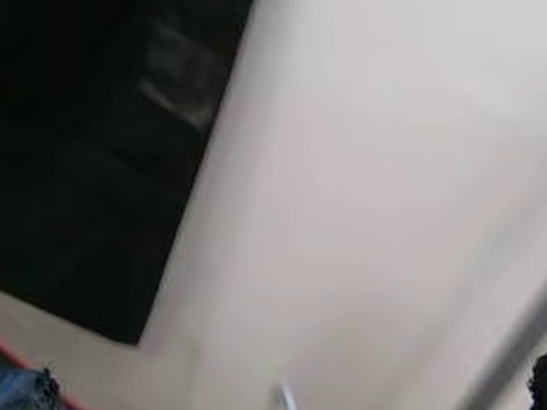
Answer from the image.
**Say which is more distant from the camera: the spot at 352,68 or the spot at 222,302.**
the spot at 222,302

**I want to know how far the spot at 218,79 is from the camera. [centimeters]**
60.0 cm

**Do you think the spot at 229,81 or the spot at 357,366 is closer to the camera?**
the spot at 229,81

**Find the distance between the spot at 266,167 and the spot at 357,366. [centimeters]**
24.7 cm

